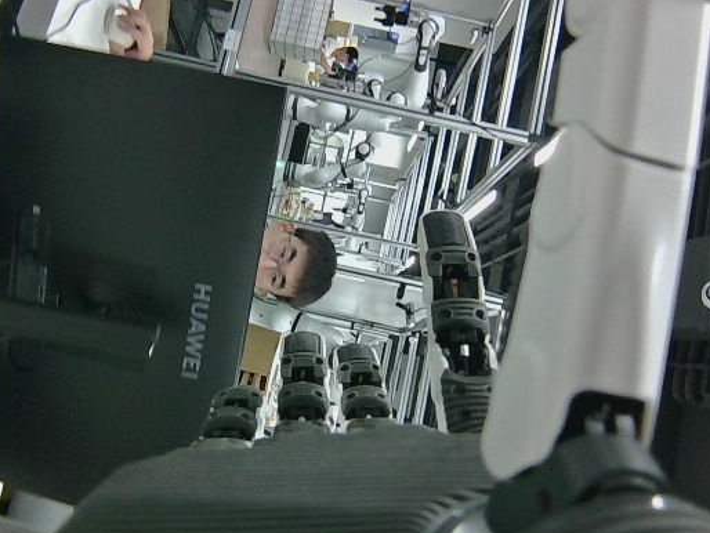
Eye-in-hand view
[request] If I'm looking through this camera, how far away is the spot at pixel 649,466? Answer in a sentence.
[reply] From the lens, the spot at pixel 649,466 is about 2.7 inches away.
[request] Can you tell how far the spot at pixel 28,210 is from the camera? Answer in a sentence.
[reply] Judging by eye, the spot at pixel 28,210 is 26.0 inches from the camera.
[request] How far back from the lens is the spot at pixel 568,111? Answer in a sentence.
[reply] Along the camera's viewing axis, the spot at pixel 568,111 is 3.1 inches out.
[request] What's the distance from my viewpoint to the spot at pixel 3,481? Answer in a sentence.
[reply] The picture puts the spot at pixel 3,481 at a depth of 29.1 inches.
